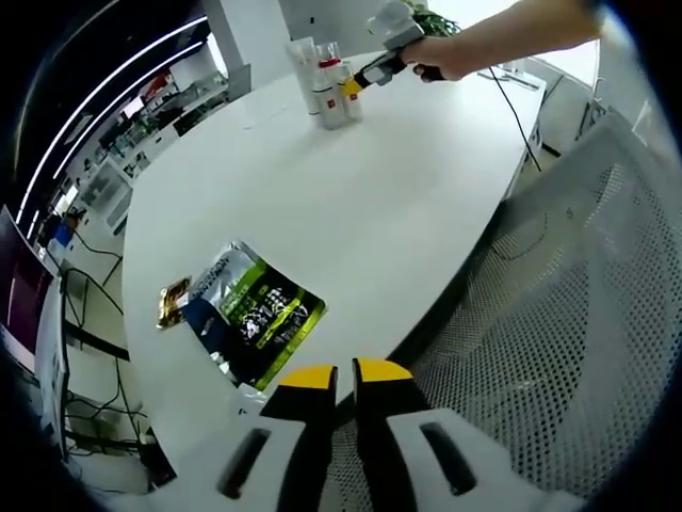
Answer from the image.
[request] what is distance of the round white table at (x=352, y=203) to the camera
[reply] ~0.253 m
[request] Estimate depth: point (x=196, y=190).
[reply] ~0.360 m
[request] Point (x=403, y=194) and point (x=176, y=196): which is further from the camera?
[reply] Point (x=176, y=196)
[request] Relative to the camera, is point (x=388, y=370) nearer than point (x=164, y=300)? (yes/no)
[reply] Yes
